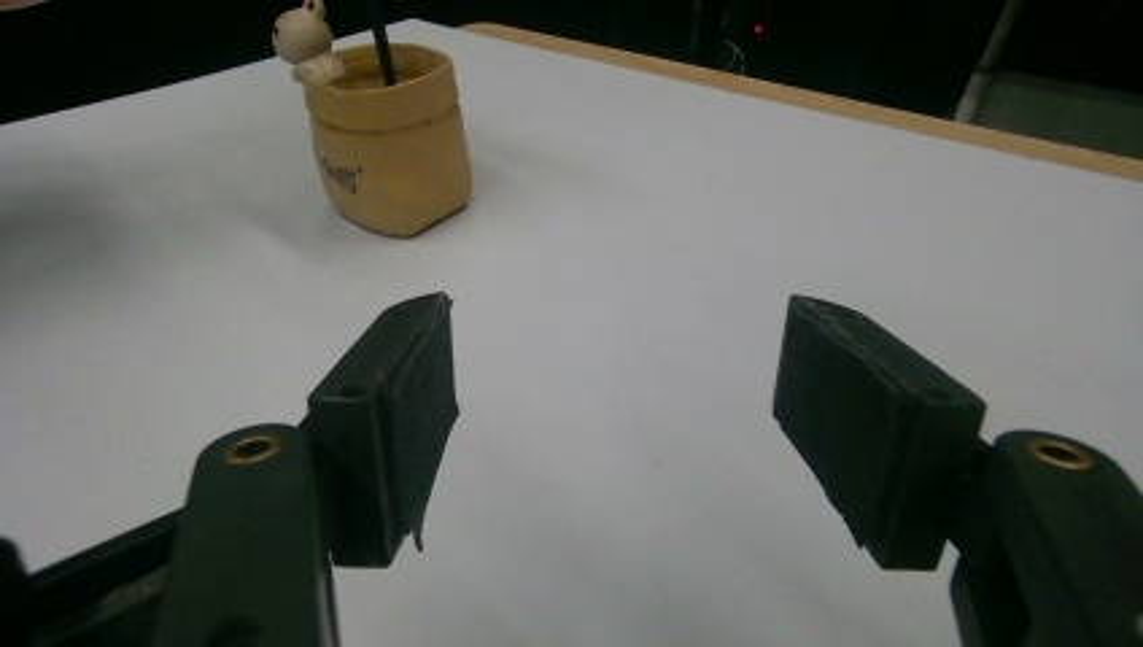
Operator: Edge to edge, how wide is the cup? Roughly is fine. Don't use digits.
Robot: Eight centimetres.
Operator: In the actual world, the handle at column 384, row 41 is how far from the cup at column 392, row 138? Roughly is fine. Don't use digits.
Robot: Five centimetres.
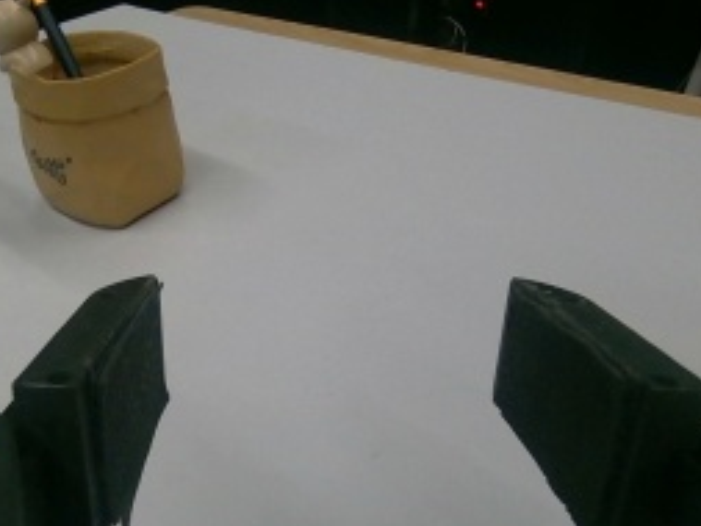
Operator: Edge to edge, how wide is the pot? Roughly is fine. Don't use digits.
Robot: Eight centimetres.
Operator: In the actual world, the pot at column 101, row 128 is how far from the bear at column 12, row 31? Roughly is fine. Don't use digits.
Robot: Six centimetres.
